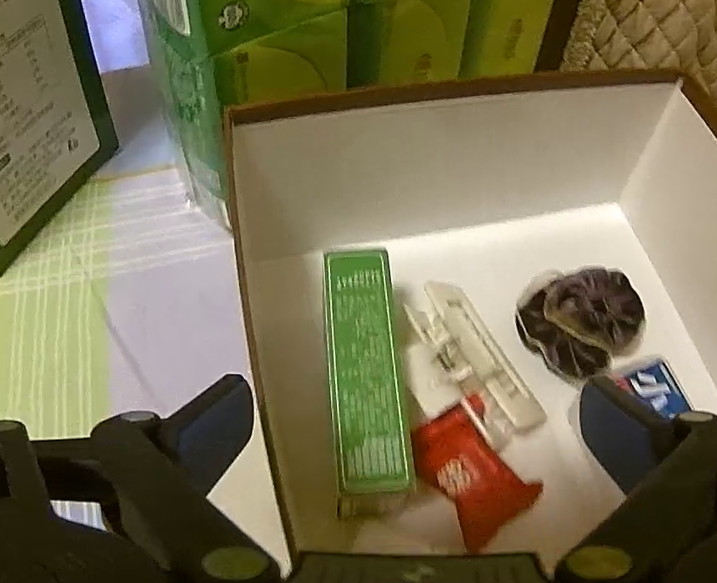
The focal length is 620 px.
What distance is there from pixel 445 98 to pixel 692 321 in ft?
0.659

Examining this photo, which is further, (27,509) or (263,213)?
(263,213)

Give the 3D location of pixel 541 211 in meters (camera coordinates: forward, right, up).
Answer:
(0.376, 0.114, 0.050)

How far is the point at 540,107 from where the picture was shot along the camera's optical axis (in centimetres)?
29.5

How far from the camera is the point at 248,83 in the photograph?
280 mm

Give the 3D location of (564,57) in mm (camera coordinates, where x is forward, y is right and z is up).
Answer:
(461, 166, 190)

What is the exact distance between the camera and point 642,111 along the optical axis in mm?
316

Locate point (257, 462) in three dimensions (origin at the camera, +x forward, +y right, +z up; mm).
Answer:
(297, -51, -84)

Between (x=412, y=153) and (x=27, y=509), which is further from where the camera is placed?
(x=412, y=153)

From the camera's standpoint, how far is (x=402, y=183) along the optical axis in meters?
0.322

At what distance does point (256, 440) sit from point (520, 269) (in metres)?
0.181

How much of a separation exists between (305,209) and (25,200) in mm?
173

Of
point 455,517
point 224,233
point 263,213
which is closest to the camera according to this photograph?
point 455,517

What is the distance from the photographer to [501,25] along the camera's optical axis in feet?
1.174

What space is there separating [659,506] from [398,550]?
22.4 cm

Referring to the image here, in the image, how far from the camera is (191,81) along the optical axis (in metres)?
0.275

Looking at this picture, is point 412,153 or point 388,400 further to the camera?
point 412,153

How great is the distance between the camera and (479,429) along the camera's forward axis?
0.933 ft

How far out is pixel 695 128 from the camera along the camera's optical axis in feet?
0.974

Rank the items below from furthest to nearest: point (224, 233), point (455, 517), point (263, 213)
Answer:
point (224, 233) → point (263, 213) → point (455, 517)

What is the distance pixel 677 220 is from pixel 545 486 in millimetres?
173

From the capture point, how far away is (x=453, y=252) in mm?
364
